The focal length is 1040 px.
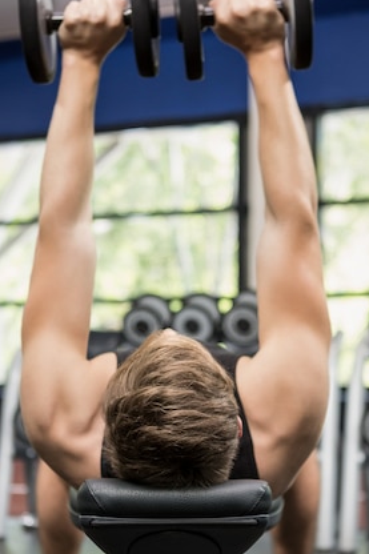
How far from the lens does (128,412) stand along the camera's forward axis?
49.7 inches

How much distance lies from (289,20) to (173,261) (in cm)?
746

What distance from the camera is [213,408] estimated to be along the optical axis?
127cm

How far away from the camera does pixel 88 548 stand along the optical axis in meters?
3.50

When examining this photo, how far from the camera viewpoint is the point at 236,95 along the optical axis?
7.22 metres

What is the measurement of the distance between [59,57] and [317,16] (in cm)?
253

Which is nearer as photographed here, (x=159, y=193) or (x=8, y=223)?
(x=8, y=223)

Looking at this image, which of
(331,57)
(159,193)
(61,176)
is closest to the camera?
(61,176)

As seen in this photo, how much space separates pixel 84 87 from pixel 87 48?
0.25 feet

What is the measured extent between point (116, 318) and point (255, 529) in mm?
6735

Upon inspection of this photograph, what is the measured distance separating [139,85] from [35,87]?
2.72 ft

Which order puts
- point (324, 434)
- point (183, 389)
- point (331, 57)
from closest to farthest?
1. point (183, 389)
2. point (324, 434)
3. point (331, 57)

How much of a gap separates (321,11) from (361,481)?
324 centimetres

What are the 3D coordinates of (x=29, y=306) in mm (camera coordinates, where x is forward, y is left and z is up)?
(1461, 217, -42)

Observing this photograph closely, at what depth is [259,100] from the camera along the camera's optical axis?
62.1 inches

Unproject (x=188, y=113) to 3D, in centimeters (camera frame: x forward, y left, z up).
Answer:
(734, -3, 115)

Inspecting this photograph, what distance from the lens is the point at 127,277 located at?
31.9 feet

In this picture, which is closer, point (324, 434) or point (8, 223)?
point (324, 434)

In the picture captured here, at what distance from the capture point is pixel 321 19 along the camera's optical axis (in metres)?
6.98

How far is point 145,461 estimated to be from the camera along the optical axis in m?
1.28

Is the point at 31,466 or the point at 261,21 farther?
the point at 31,466

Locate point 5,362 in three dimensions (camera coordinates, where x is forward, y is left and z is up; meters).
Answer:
(8.47, 1.46, -0.70)

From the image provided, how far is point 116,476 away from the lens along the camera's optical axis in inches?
53.2
